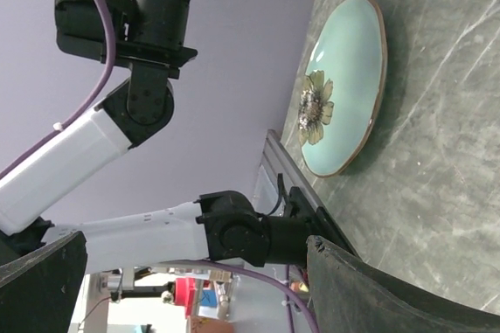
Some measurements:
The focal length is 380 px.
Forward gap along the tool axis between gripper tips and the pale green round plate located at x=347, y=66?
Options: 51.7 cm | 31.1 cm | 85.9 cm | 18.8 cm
31.1 cm
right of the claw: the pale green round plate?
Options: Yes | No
Yes
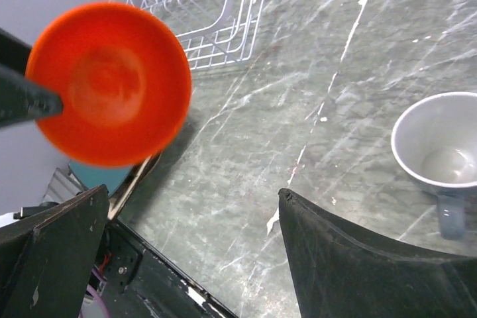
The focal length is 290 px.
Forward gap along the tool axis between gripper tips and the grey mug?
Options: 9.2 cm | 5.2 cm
9.2 cm
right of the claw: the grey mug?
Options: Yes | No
Yes
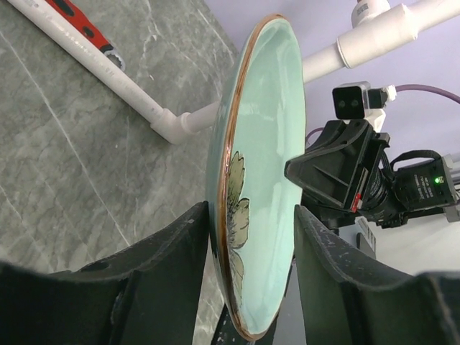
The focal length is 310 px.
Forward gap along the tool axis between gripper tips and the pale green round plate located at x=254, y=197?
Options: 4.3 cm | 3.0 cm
4.3 cm
